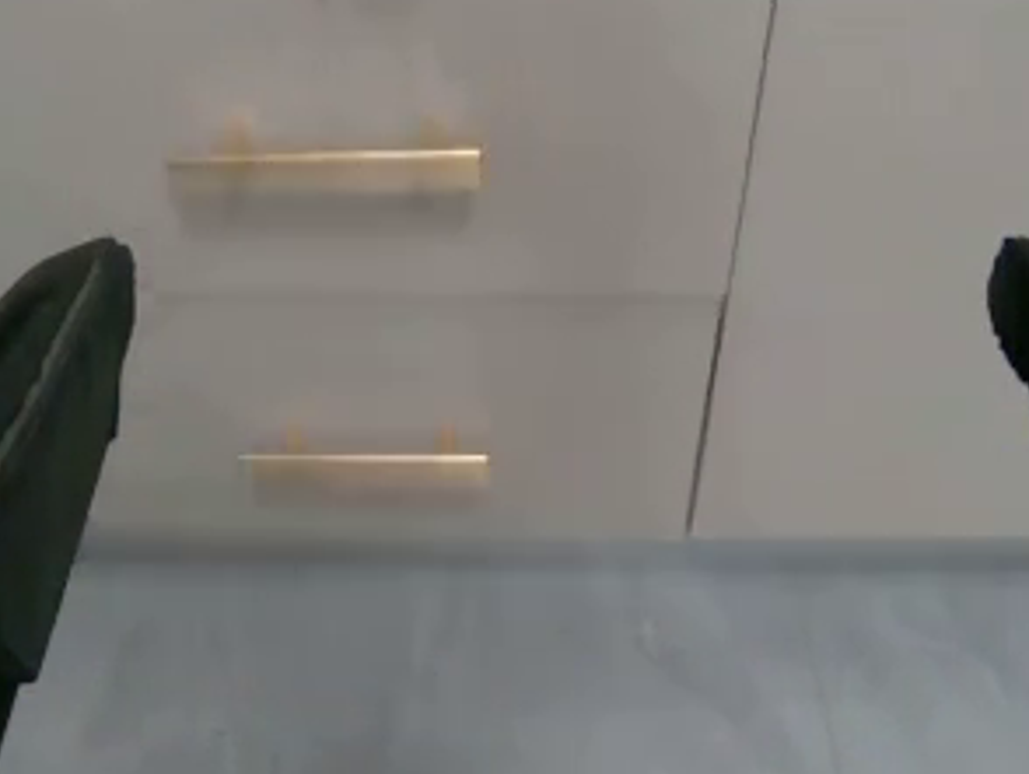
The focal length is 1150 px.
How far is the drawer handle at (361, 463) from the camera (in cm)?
71.8
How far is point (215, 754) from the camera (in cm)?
76.0
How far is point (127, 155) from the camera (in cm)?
56.2
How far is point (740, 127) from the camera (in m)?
0.544
